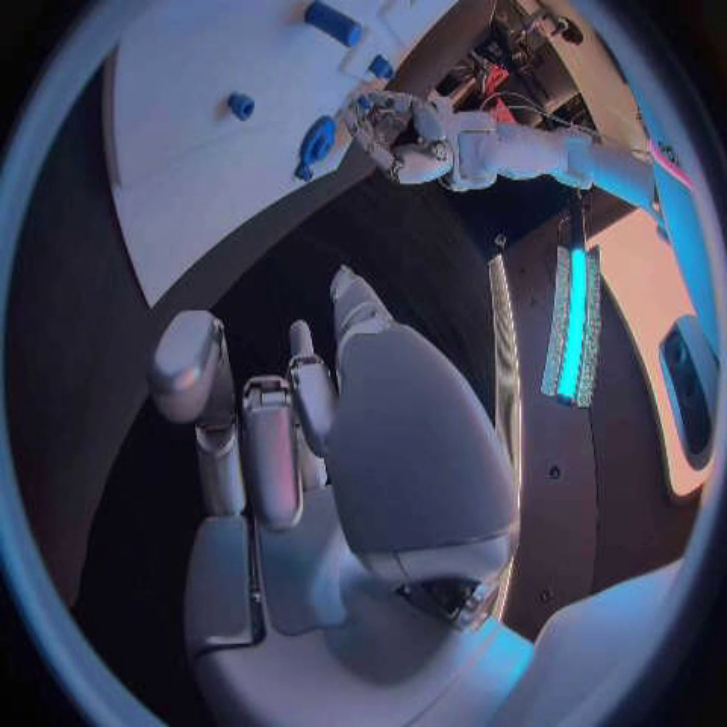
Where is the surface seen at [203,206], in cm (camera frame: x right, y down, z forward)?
(-14.1, -11.4, 13.3)

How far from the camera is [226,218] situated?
178 mm

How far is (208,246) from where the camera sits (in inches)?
7.01

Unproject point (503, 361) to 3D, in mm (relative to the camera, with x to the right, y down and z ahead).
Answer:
(1583, -12, 1909)

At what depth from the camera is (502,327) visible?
6.840ft

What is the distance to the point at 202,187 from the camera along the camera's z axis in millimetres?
116

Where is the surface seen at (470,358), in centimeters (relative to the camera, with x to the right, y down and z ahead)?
(95.7, -3.0, 160.4)

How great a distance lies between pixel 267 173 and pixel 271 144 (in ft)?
0.120

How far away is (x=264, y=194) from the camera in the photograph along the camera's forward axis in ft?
0.697

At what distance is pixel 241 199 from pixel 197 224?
0.061m

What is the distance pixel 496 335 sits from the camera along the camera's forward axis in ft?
6.925

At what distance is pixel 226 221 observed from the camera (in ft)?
0.596

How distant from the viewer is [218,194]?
0.466ft

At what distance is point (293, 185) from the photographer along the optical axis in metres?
0.259
